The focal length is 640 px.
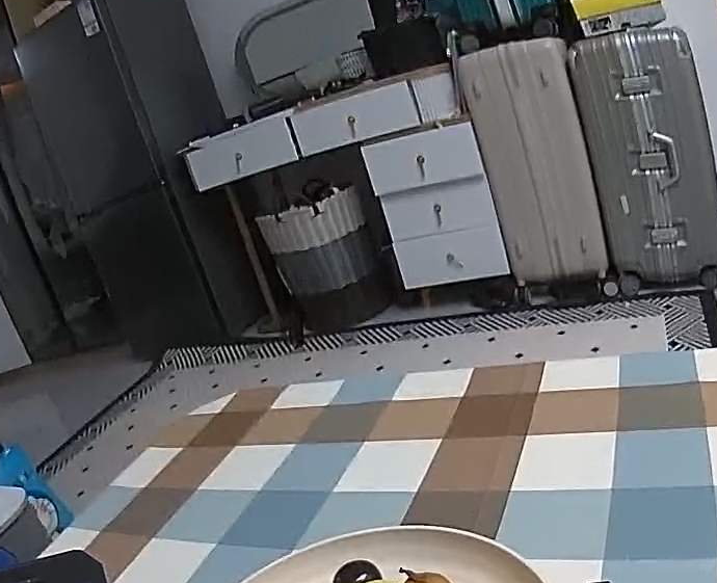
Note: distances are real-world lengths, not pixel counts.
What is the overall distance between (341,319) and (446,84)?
839 mm

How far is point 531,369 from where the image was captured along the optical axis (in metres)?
0.531

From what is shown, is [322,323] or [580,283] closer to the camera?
[580,283]

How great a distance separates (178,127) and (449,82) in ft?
3.342

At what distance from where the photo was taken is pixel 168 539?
17.06 inches

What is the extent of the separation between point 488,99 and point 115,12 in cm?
132.4

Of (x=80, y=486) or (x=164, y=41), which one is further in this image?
(x=164, y=41)

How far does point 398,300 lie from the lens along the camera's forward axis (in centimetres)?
217.9

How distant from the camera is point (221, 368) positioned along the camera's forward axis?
213.5cm

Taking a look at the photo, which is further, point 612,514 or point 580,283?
point 580,283

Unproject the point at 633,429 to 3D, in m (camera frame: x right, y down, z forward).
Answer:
(0.191, 0.088, 0.405)

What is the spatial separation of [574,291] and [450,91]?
2.222ft

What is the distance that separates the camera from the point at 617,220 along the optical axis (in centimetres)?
168.4

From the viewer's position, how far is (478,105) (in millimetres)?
1718

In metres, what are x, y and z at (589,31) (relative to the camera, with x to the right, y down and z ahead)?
(0.638, -0.756, 1.616)

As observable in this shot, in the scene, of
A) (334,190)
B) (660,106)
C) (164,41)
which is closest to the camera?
(660,106)

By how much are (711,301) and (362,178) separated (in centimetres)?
118.7

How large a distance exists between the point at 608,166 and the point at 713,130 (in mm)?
628

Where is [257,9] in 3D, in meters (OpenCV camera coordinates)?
(-0.374, -1.109, 2.292)

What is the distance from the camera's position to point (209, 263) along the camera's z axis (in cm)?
229.1

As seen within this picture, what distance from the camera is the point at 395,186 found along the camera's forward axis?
1.905 m

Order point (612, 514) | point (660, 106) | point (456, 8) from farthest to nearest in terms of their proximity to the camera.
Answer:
point (456, 8) > point (660, 106) > point (612, 514)

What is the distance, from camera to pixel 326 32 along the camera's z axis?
2.197m
